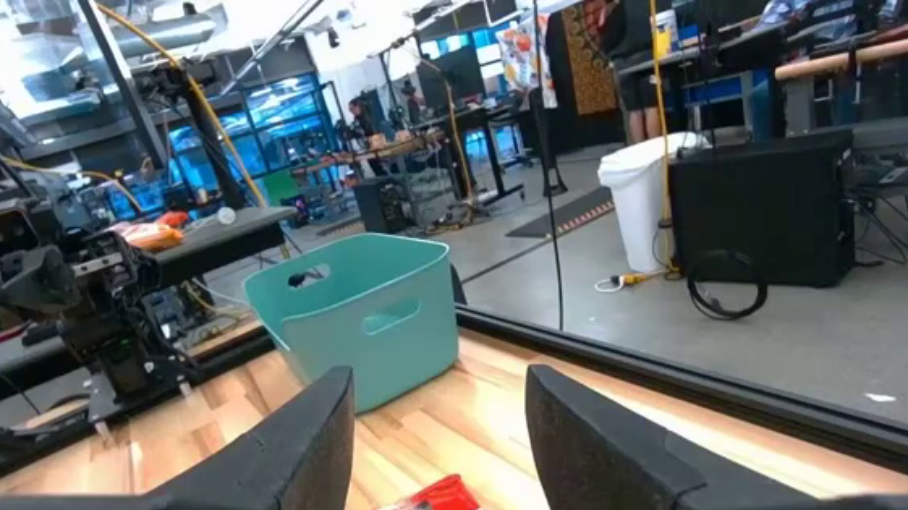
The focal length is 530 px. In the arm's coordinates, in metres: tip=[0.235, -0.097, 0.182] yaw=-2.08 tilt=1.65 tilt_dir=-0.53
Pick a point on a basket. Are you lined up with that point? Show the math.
Basket: at (364, 318)
Going straight down, the gripper lands: below the image
Gap right in the image ~ -0.066 m
Gap up in the image ~ 0.344 m
Image right, in the arm's axes = (cos(yaw), sin(yaw)) = (cos(-2.08), sin(-2.08)) = (-0.487, -0.873)
Image up, in the arm's axes = (-sin(yaw), cos(yaw)) = (0.873, -0.487)
Move = gap right * image right + gap up * image up = -0.066 * (-0.487, -0.873) + 0.344 * (0.873, -0.487) = (0.332, -0.110) m
Target = tip + move = (0.235, -0.097) + (0.332, -0.110) = (0.567, -0.207) m
Distance to move = sqrt(0.332**2 + (-0.110)**2) = 0.350 m
Lined up (within 0.02 m)? 0.350 >= 0.02, so no
